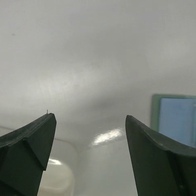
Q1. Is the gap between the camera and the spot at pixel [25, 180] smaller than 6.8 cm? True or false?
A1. False

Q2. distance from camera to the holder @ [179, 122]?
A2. ~28.8 cm

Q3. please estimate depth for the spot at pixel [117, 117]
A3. ~29.0 cm

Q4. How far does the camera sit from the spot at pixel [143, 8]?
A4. ~28.3 cm

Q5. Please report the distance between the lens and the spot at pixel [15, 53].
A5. ~28.2 cm

